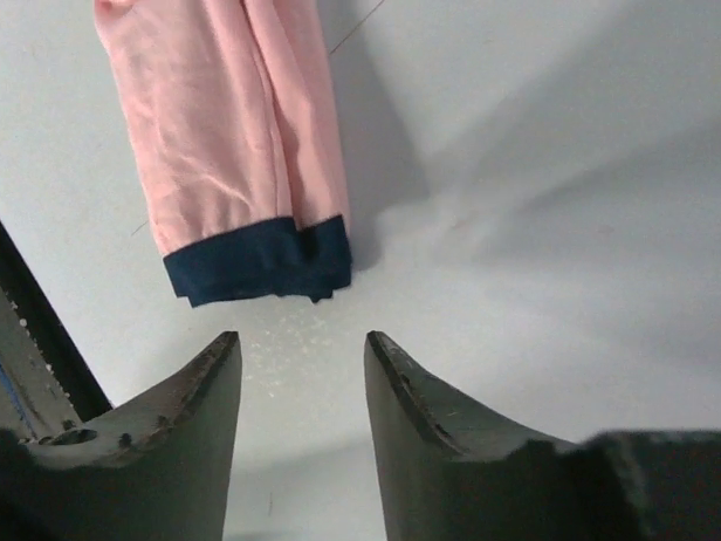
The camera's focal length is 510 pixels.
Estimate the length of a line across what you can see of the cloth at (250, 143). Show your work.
Actual size ≈ 7.4 cm
Edges: (136, 161), (337, 131)
Apparent size = √((337 − 136)² + (161 − 131)²) = 203 px
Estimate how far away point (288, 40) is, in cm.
16.1
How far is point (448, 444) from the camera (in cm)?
6.8
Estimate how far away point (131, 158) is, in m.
0.221
